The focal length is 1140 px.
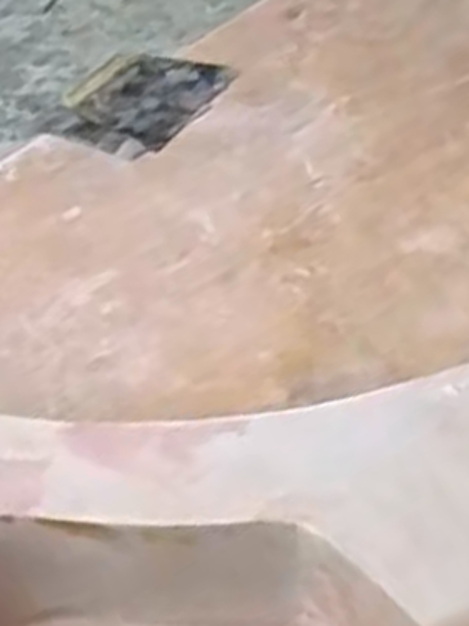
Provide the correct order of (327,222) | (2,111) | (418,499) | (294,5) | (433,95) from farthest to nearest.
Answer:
(2,111)
(294,5)
(433,95)
(327,222)
(418,499)

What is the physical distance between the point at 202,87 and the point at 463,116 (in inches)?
7.59

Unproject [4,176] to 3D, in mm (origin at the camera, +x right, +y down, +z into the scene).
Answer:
(-158, -94, 781)

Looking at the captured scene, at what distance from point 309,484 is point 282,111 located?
462mm

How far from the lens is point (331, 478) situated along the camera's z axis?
0.409 meters

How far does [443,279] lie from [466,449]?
273 mm

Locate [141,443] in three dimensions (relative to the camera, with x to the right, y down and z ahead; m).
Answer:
(-0.035, 0.048, 0.427)

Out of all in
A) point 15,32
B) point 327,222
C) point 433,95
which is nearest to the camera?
point 327,222

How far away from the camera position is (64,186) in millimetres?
769

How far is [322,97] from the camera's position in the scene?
825mm

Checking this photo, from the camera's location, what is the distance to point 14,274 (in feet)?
2.331

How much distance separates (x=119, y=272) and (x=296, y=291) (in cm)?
11.1

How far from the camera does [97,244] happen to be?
726 mm

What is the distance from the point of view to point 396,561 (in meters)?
0.384

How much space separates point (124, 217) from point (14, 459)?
338mm

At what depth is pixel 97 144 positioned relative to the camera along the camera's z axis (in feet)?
2.625

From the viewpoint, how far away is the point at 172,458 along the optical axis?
422 millimetres

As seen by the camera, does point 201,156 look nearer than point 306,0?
Yes

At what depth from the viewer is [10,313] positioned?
68.4 cm

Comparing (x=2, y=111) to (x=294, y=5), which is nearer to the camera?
(x=294, y=5)

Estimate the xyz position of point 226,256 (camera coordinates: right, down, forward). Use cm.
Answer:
(-0.5, -3.5, 70.8)

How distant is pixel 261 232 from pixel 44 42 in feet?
2.676

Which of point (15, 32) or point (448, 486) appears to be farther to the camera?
point (15, 32)
